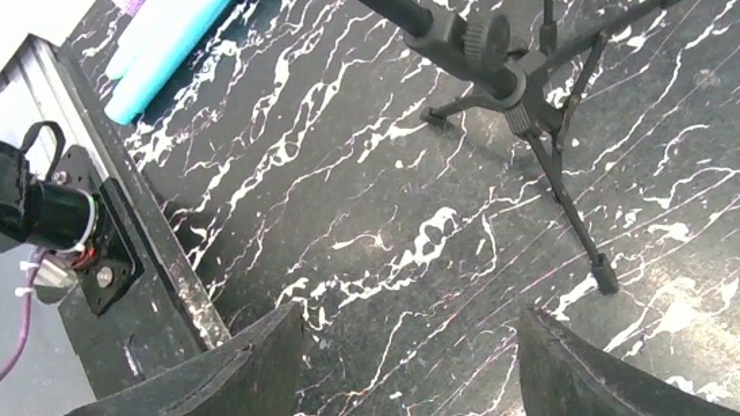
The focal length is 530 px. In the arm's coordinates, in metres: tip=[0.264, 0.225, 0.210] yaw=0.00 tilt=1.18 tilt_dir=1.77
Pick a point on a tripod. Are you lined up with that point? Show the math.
Tripod: at (476, 50)
Spot straight below the gripper: (549, 358)
Error right in the picture ≈ 0.013 m (as if seen from straight overhead; perspective puts the point's pixel left of the landing spot)
Error up in the picture ≈ 0.103 m
Picture right, in the arm's axes = (cos(yaw), sin(yaw)) = (cos(0.00), sin(0.00)) = (1.000, 0.000)
Picture up, in the arm's axes = (-sin(yaw), cos(yaw)) = (0.000, 1.000)
Move = error right · picture right + error up · picture up = 0.013 · (1.000, 0.000) + 0.103 · (0.000, 1.000) = (0.013, 0.103) m
New position = tip + move = (0.264, 0.225) + (0.013, 0.103) = (0.277, 0.328) m
Length of the move = √(0.013² + 0.103²) = 0.104 m
Lined up (within 0.02 m)? 0.104 ≥ 0.02, so no
